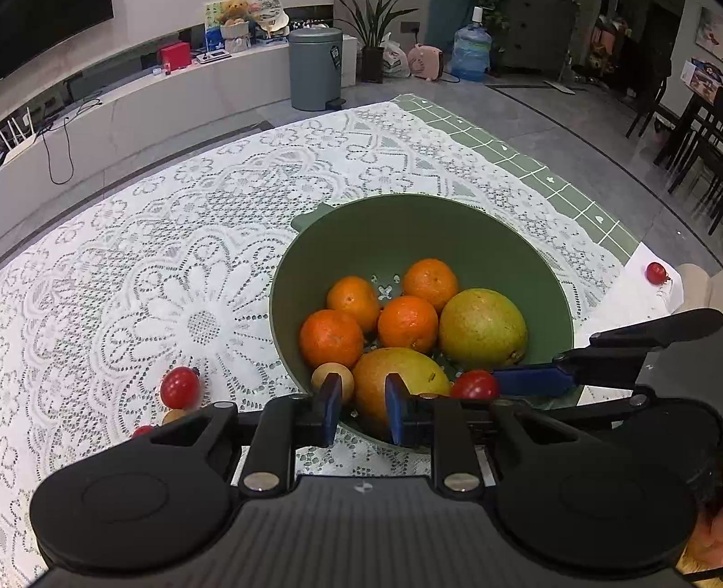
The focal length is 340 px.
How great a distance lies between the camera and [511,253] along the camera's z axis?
250mm

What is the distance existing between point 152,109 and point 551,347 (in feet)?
5.458

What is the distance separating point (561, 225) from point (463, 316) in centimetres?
27.1

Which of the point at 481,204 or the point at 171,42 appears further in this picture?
the point at 171,42

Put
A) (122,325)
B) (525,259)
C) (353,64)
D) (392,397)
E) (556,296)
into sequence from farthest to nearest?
(353,64)
(122,325)
(525,259)
(556,296)
(392,397)

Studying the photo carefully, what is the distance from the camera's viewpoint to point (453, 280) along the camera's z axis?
27.0 cm

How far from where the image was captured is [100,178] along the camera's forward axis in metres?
1.139

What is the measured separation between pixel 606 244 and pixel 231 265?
1.534 ft

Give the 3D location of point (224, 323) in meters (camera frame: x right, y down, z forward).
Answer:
(-0.118, 0.025, 0.276)

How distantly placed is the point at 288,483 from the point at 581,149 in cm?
210.8

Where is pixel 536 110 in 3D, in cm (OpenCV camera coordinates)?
(115.3, -121.8, 179.6)

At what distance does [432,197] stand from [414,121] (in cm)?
35.0

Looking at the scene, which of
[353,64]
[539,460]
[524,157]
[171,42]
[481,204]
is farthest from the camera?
[353,64]

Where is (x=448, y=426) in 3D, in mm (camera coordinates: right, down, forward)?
(23, 36, 85)

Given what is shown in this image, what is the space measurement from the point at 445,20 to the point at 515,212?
7.906ft

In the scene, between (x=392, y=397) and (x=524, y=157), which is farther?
(x=524, y=157)

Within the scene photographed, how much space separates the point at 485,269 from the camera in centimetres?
27.0

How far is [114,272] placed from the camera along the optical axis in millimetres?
305

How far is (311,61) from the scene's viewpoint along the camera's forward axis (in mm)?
1252

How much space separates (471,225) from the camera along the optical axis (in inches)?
10.35

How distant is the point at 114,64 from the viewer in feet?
3.451

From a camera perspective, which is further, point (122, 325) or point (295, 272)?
point (122, 325)

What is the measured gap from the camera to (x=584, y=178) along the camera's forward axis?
1307mm
